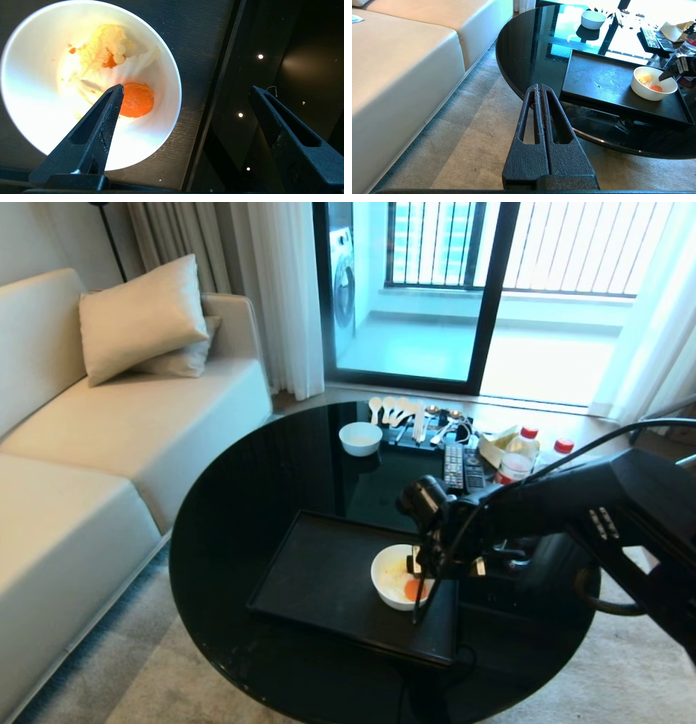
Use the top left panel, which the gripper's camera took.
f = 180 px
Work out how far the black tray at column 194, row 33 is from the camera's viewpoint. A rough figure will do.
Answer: 15 centimeters
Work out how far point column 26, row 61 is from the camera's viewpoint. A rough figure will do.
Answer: 12 centimeters
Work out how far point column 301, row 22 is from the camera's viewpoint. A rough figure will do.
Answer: 16 centimeters
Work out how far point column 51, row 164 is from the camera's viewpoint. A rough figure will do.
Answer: 7 centimeters
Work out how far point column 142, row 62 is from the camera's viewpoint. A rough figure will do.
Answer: 15 centimeters
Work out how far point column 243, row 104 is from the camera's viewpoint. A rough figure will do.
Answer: 17 centimeters
